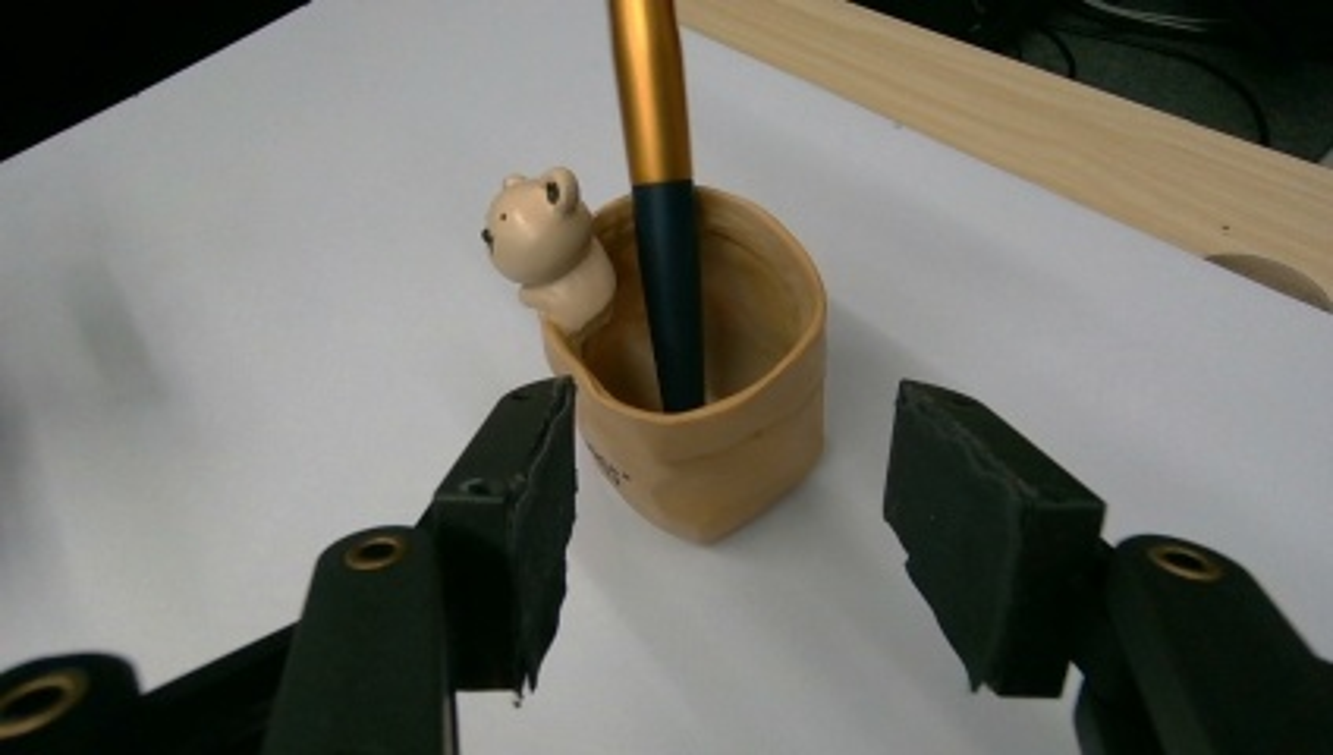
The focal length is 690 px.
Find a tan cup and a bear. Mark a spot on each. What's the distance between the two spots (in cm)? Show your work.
Tan cup: pixel (702, 464), depth ≈ 16.7 cm
Bear: pixel (548, 256), depth ≈ 15.9 cm
Difference across the image ≈ 6.1 cm
Depth difference = 16.7 - 15.9 = 0.8 cm
Straight-line distance = sqrt(difference across the image^2 + depth difference^2) = sqrt(6.1^2 + 0.8^2) = 6.2 cm
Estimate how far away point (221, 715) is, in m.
0.061
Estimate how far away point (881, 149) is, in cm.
29.8
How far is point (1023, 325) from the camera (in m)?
0.235
